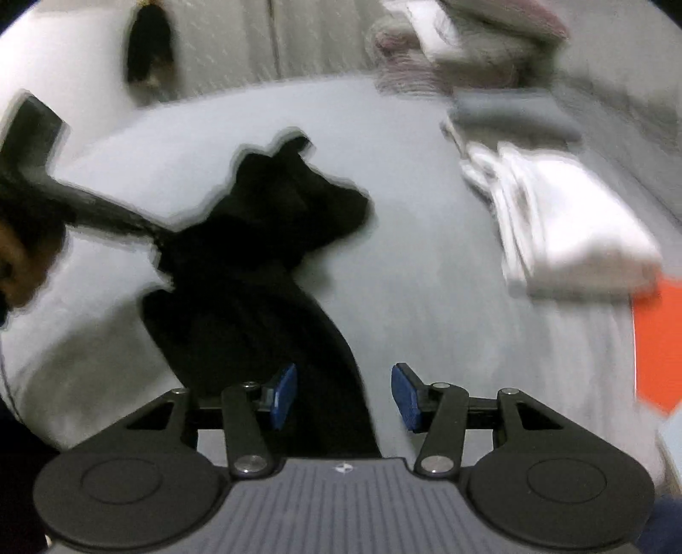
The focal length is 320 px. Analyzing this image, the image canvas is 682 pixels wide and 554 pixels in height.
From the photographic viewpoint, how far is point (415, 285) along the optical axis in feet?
0.811

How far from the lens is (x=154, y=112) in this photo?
1.349 meters

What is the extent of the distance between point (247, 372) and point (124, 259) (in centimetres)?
25.9

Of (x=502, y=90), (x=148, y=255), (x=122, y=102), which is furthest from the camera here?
(x=122, y=102)

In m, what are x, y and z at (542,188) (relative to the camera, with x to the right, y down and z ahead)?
(0.174, -0.094, 0.227)

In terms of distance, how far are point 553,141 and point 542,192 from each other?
22.6cm

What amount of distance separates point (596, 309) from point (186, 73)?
3.056 meters

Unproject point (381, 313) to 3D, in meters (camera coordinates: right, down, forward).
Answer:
(0.028, 0.012, 0.231)

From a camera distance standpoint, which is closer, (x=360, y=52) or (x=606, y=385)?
(x=606, y=385)

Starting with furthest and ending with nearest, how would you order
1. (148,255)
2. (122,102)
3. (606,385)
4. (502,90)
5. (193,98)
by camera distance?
1. (193,98)
2. (122,102)
3. (502,90)
4. (148,255)
5. (606,385)

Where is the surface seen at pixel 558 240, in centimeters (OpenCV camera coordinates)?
(16.1, -4.2, 19.6)

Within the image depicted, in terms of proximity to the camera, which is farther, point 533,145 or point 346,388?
point 533,145

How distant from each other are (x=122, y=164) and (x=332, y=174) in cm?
65.2

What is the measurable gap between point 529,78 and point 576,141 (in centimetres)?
63.4

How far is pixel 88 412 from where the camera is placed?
17.7cm

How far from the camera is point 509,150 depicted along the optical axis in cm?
32.3

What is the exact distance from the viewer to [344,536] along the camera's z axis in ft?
0.124

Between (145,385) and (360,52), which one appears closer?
(145,385)

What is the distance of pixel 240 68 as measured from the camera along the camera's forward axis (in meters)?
2.014

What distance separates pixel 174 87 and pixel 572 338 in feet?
10.244

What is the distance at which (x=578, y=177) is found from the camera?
26.2 cm

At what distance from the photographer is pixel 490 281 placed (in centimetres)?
24.3

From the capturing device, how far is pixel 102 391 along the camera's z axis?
19.1 cm
